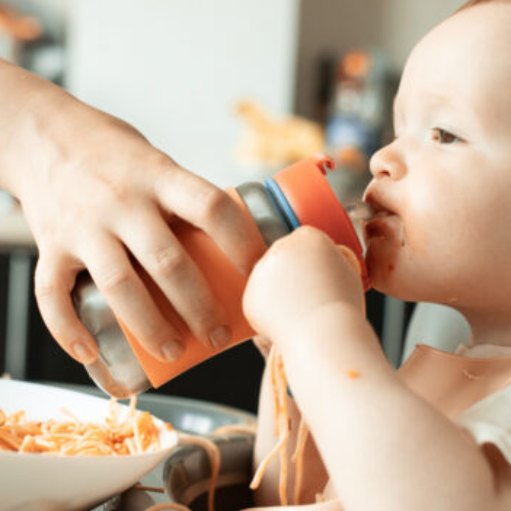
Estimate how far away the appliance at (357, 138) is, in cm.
265.8
